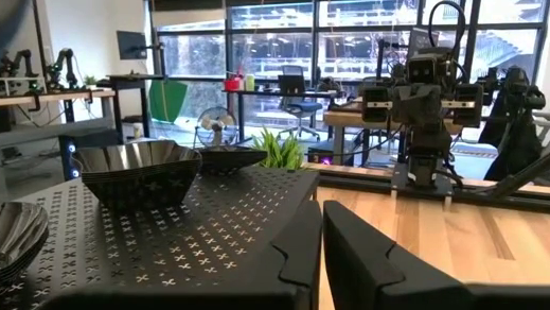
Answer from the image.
Which is closer to the camera if you compare the point at 40,274 and the point at 309,46?
A) the point at 309,46 B) the point at 40,274
=> B)
Give me the depth of the point at 390,186.
A) 379.4 cm B) 73.8 cm C) 127.4 cm D) 219.8 cm
=> B)
Find the depth of the point at 488,76.
A) 244.9 cm B) 165.4 cm C) 537.5 cm D) 362.8 cm
=> A)
how far apart the point at 40,274 and the point at 146,201
A) 9.4 cm B) 2.2 cm C) 4.5 cm
=> A)
Which object, the point at 491,272 or the point at 146,201, has more distance to the camera?
A) the point at 146,201 B) the point at 491,272
=> B)
Checking: how far is the point at 268,46 from my camera right now?
A) 1425.3 cm B) 302.2 cm C) 506.8 cm D) 849.9 cm
=> C)
